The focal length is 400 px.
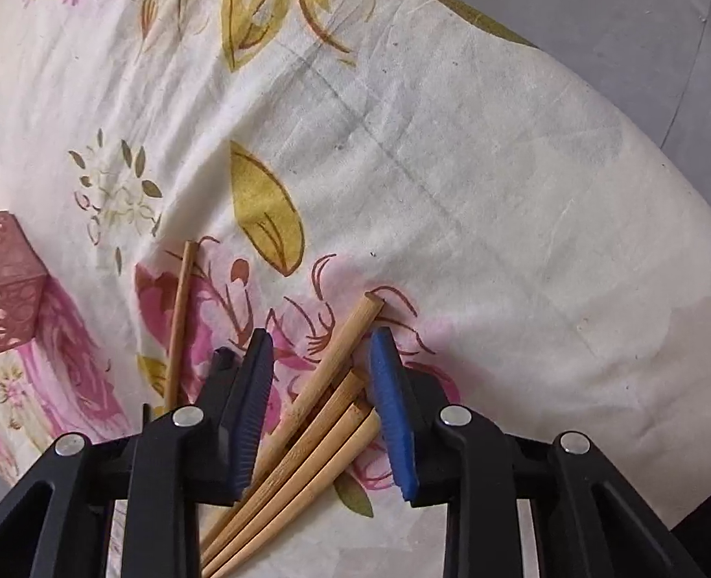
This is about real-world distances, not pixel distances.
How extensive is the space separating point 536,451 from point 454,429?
0.065 ft

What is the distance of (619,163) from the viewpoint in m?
0.103

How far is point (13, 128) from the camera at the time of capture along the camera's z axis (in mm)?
178

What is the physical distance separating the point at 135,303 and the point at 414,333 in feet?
0.419

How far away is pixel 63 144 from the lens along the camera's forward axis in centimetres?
16.6

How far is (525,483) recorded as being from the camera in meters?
0.069

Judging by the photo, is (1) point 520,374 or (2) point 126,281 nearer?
(1) point 520,374

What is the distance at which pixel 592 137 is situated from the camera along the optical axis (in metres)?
0.104

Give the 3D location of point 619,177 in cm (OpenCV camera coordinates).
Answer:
(8.5, -3.2, 10.4)

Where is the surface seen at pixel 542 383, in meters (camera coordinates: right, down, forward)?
(0.065, 0.034, 0.127)

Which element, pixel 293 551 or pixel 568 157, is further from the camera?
pixel 293 551

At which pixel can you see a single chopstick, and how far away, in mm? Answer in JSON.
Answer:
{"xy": [180, 314], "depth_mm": 159}

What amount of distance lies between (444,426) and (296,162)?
0.321ft

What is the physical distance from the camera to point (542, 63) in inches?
4.06

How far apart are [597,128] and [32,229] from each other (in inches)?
11.59

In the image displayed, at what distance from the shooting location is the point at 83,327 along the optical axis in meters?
0.190

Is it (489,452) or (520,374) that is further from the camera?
(520,374)

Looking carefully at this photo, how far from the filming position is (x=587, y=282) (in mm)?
114
